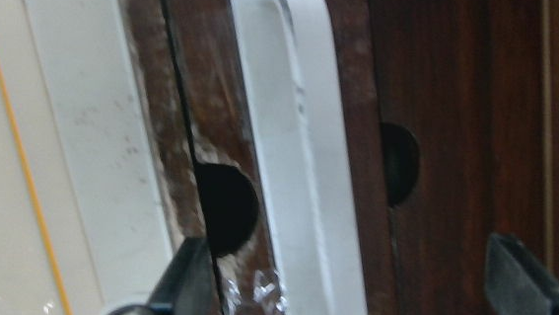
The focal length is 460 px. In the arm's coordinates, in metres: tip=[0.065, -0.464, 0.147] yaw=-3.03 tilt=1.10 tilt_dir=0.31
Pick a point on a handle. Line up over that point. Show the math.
Handle: pixel (278, 4)
Where the gripper would land: (346, 237)
Error right in the image ≈ -0.019 m
Error up in the image ≈ 0.078 m
Image right, in the arm's axes = (cos(yaw), sin(yaw)) = (cos(-3.03), sin(-3.03)) = (-0.994, -0.111)
Image up, in the arm's axes = (-sin(yaw), cos(yaw)) = (0.111, -0.994)
Move = error right × image right + error up × image up = -0.019 × (-0.994, -0.111) + 0.078 × (0.111, -0.994) = (0.028, -0.075) m
Goal = tip + move = (0.065, -0.464) + (0.028, -0.075) = (0.093, -0.539) m
Length of the move = √(0.028² + (-0.075)²) = 0.080 m
Lined up already (within 0.02 m)? 0.080 ≥ 0.02, so no
